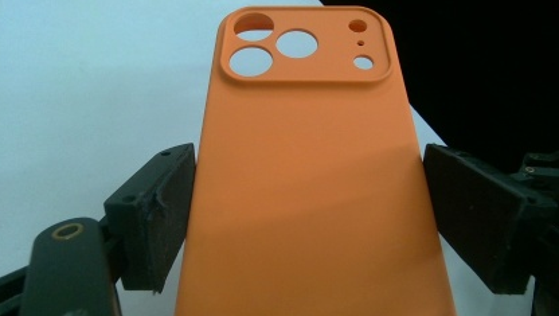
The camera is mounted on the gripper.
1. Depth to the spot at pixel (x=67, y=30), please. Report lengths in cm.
19.8 cm
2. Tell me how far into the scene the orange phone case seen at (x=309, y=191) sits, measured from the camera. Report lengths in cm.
8.1 cm
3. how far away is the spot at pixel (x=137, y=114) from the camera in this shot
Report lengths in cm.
19.0 cm
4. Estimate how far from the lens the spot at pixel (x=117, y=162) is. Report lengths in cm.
16.7 cm
